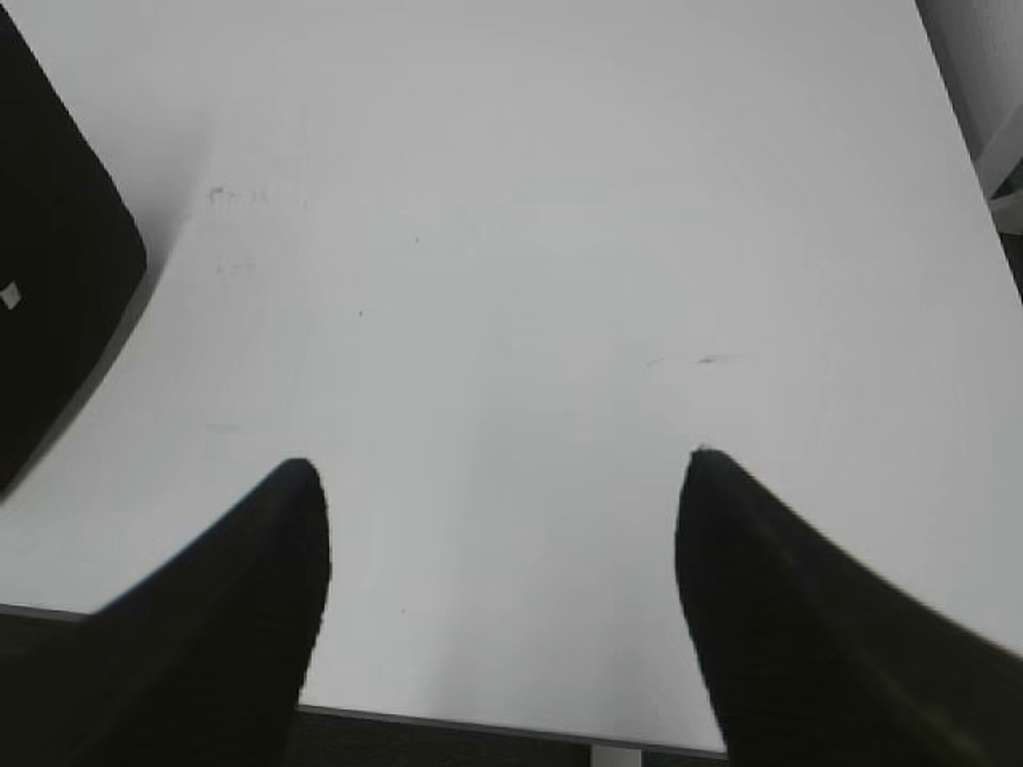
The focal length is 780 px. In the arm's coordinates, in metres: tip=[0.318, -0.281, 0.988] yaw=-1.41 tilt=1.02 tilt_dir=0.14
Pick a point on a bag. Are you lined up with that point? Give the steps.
Bag: at (50, 256)
Spot straight below the gripper: (481, 738)
Error right in the image ≈ -0.182 m
Error up in the image ≈ 0.175 m
Image right, in the arm's axes = (cos(yaw), sin(yaw)) = (cos(-1.41), sin(-1.41)) = (0.160, -0.987)
Image up, in the arm's axes = (-sin(yaw), cos(yaw)) = (0.987, 0.160)
Move = error right × image right + error up × image up = -0.182 × (0.160, -0.987) + 0.175 × (0.987, 0.160) = (0.144, 0.208) m
New position = tip + move = (0.318, -0.281) + (0.144, 0.208) = (0.462, -0.073) m
Distance to move = √(0.144² + 0.208²) = 0.253 m
Lined up (within 0.02 m)? 0.253 ≥ 0.02, so no
